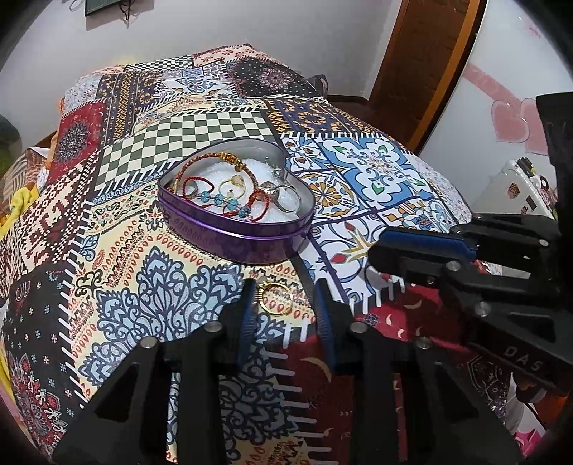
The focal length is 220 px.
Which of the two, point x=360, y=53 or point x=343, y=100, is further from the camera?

point x=343, y=100

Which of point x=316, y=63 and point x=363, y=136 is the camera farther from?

point x=316, y=63

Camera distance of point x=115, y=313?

about 10.1 centimeters

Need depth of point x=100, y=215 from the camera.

about 14.1 centimeters

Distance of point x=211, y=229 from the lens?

about 11.4 centimeters

